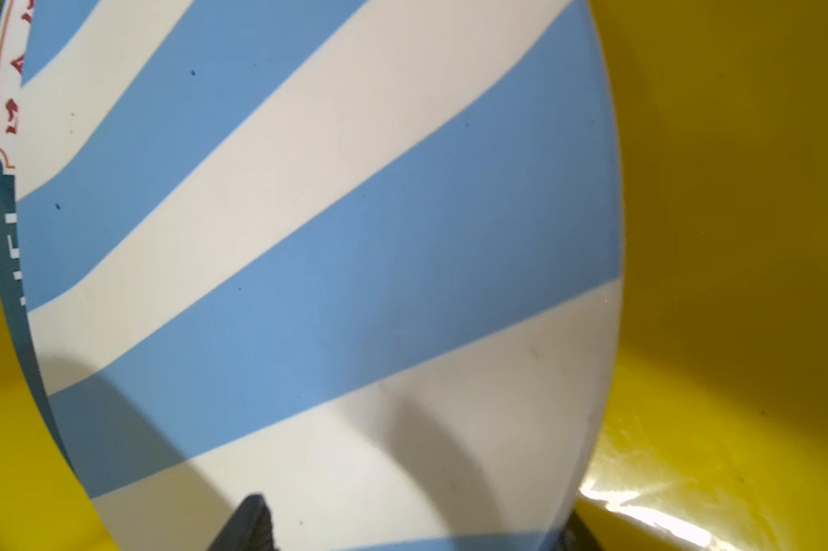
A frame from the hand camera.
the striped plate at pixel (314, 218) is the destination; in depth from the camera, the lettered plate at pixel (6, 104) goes closer
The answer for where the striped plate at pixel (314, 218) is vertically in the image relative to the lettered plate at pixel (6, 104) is down.
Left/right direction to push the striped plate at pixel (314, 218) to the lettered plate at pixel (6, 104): left.
